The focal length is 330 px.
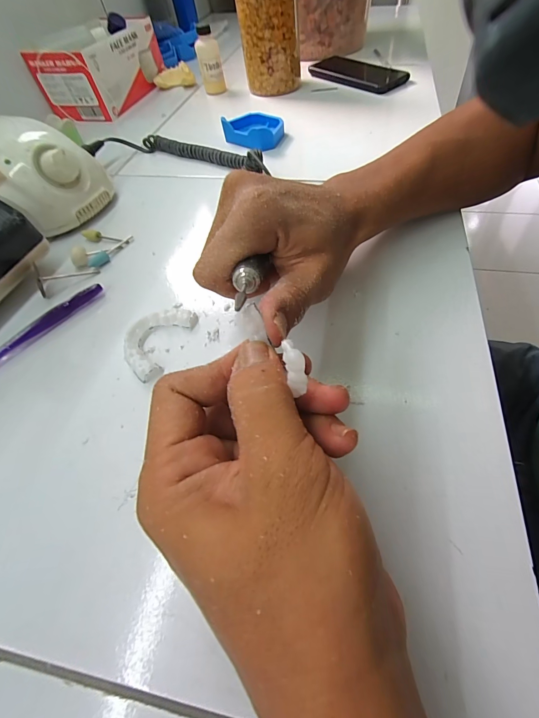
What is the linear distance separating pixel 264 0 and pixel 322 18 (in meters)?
0.205

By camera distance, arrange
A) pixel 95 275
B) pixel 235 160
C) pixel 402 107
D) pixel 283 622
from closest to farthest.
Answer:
1. pixel 283 622
2. pixel 95 275
3. pixel 235 160
4. pixel 402 107

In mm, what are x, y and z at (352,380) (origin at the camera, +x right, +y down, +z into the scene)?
(56, 13, 215)

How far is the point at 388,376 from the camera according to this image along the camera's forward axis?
0.214 meters

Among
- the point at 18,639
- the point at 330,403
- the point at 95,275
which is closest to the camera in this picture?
the point at 330,403

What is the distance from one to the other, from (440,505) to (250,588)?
119 millimetres

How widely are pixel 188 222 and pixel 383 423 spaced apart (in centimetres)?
26.9

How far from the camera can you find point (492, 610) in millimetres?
151

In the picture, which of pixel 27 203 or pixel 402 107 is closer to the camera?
pixel 27 203

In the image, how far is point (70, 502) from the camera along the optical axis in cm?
20.4

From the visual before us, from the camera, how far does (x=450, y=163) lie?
239mm

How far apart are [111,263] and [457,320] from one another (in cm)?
30.4

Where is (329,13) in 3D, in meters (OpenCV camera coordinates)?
(0.107, -0.617, 0.515)

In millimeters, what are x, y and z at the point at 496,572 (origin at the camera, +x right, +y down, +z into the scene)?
(108, 99, 156)

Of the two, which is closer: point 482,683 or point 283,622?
point 283,622

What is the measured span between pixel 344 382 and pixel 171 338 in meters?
0.132

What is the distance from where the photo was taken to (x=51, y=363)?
0.254 meters

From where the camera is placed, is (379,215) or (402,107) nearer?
(379,215)

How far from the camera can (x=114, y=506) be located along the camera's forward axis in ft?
0.650

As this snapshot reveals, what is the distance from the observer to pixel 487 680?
0.142 metres

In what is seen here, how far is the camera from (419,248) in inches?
10.68

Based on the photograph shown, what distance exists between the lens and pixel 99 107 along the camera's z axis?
19.07 inches

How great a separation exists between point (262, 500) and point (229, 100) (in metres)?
0.621
